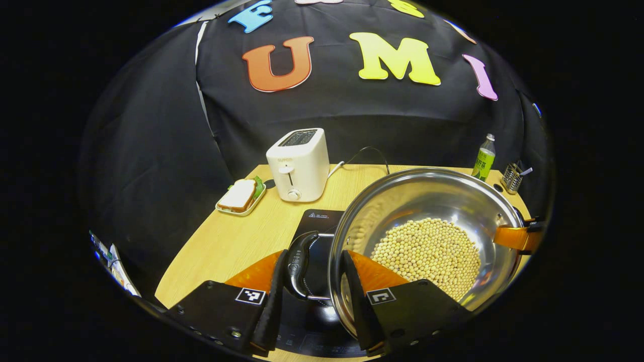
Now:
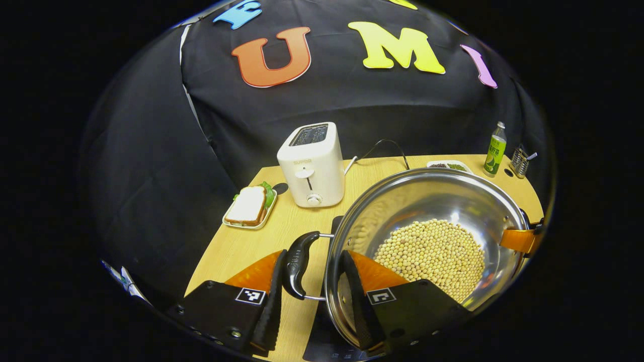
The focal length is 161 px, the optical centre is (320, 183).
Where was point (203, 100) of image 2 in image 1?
[213, 98]
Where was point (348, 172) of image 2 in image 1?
[333, 175]
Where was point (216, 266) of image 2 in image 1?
[202, 245]
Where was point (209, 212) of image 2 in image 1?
[205, 199]
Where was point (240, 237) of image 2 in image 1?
[227, 221]
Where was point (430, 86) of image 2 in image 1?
[424, 97]
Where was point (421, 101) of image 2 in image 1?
[412, 112]
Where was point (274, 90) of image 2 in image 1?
[276, 95]
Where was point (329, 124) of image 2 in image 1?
[318, 130]
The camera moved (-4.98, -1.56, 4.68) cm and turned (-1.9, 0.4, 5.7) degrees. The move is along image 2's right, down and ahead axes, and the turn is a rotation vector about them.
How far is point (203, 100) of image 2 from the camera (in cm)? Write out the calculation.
In image 1: (213, 98)
Lens distortion: too large to triangulate
Depth by eye ≈ 43.8 cm
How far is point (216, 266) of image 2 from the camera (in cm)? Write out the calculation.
In image 1: (202, 245)
Lens distortion: too large to triangulate
Depth by eye ≈ 25.2 cm
